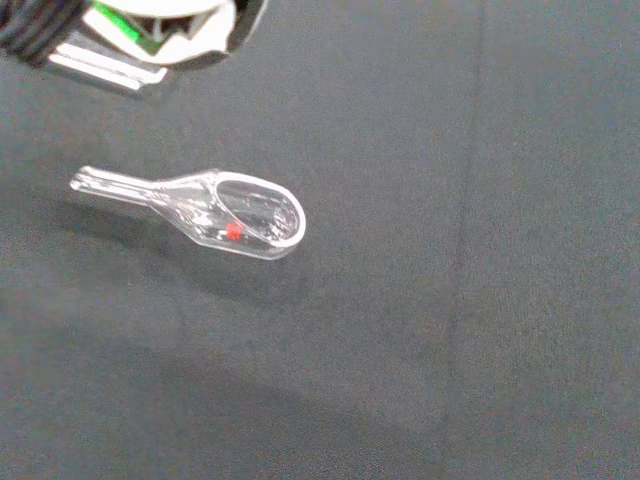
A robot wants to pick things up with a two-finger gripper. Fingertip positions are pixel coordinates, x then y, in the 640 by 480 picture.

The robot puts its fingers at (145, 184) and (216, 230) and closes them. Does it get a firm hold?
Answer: No

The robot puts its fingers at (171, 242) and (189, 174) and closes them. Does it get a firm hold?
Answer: Yes

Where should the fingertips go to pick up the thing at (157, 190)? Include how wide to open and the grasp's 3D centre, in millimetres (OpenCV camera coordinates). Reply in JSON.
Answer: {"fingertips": [[194, 261], [204, 167]], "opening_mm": 55, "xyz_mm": [-59, -14, 291]}

